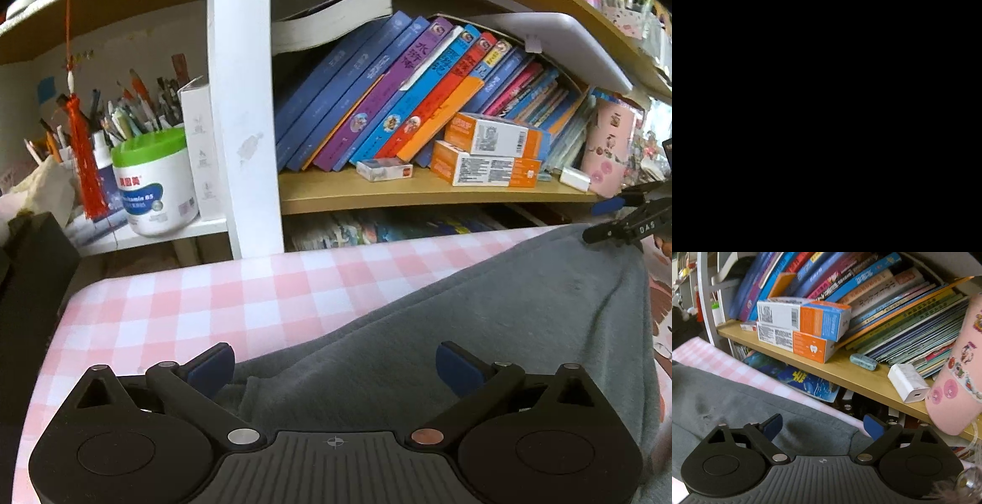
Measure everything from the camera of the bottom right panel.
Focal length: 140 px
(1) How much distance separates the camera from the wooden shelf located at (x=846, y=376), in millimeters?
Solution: Approximately 193 millimeters.
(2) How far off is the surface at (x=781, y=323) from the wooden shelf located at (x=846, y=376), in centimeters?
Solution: It comes to 12.4 centimeters.
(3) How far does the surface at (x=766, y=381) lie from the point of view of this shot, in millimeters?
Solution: Close to 227 millimeters.
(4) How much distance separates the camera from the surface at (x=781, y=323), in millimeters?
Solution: Somewhere near 199 millimeters.
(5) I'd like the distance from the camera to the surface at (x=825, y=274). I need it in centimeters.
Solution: About 17.5 centimeters from the camera.
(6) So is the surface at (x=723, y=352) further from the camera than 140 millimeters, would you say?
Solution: yes
